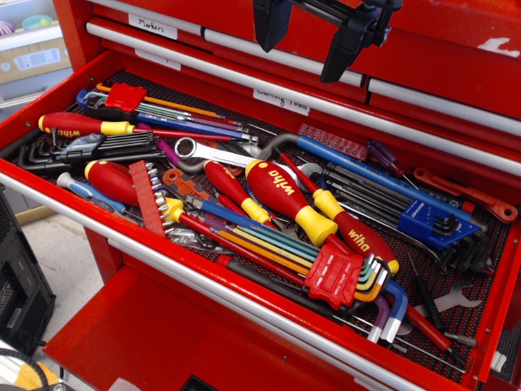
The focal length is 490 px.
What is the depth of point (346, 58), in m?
0.303
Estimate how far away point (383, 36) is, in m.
0.289
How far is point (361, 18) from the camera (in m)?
0.288
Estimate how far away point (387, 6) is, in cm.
27.4
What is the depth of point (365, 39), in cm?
29.7
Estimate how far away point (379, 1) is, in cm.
27.5
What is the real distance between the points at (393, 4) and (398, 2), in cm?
0.4
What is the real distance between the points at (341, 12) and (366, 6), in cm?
1.5
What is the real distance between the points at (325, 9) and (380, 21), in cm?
3.5
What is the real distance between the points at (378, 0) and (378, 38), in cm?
2.3
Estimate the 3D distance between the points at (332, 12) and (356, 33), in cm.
2.4
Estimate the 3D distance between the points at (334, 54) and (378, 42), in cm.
2.8
